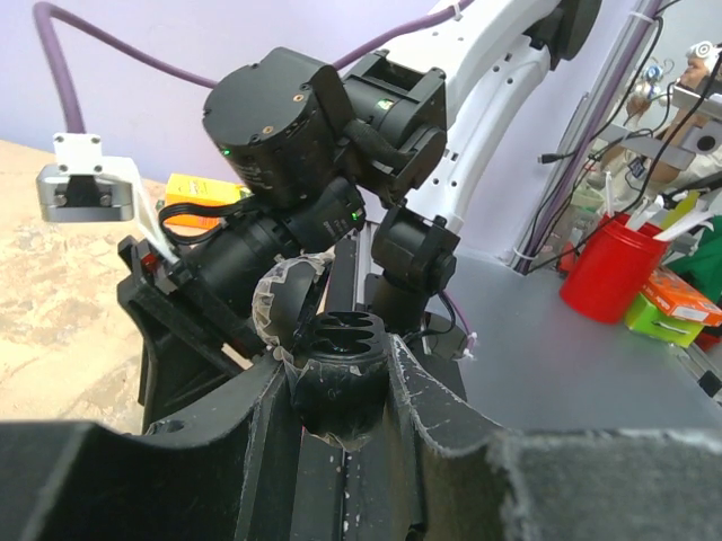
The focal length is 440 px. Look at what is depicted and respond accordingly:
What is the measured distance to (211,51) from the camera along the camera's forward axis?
2.143ft

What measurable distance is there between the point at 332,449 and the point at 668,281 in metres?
0.647

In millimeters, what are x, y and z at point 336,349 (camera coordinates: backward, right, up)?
(-108, -8, -19)

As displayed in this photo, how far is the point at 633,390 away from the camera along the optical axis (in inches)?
22.24

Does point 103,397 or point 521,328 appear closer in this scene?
point 103,397

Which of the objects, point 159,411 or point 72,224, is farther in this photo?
point 72,224

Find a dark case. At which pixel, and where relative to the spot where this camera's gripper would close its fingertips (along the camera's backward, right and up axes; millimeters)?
(340, 361), offset (48, 2, 5)

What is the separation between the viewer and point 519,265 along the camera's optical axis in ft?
2.573

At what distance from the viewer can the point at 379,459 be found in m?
0.371

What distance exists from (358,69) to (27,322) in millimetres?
360

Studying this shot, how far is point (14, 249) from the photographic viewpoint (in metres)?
0.465

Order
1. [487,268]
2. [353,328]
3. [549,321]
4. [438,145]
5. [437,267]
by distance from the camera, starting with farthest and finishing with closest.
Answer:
[487,268], [549,321], [437,267], [438,145], [353,328]

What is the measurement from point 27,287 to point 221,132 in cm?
35.0

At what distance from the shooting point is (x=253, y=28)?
63.8 cm

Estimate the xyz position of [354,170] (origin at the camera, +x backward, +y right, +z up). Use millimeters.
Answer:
(-276, -8, 65)

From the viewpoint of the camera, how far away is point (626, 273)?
665 mm

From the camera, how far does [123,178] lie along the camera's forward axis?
0.714 feet

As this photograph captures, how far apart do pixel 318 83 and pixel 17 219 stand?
1.602 ft
